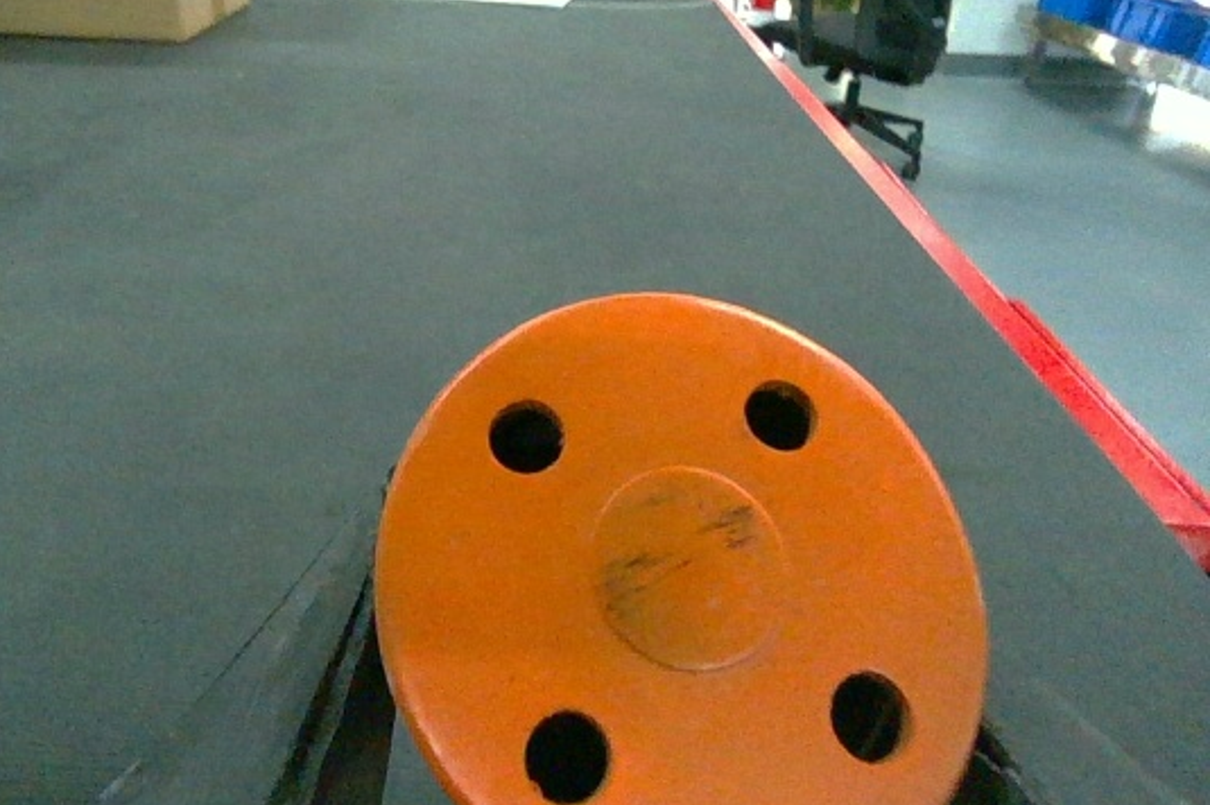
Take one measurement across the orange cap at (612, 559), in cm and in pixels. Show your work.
Real size ≈ 4.5 cm
Edge pixels: (378, 559), (971, 559)
Apparent size = 971 − 378 = 593 px
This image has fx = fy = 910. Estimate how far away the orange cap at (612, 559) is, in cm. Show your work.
Depth = focal length × real size ÷ apparent size = 910 × 4.5 ÷ 593 = 6.9 cm
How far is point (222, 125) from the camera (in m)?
0.91
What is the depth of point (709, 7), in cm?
148.9
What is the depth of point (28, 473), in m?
0.44
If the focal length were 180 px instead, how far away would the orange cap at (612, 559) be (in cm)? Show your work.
Depth = focal length × real size ÷ apparent size = 180 × 4.5 ÷ 593 = 1.4 cm
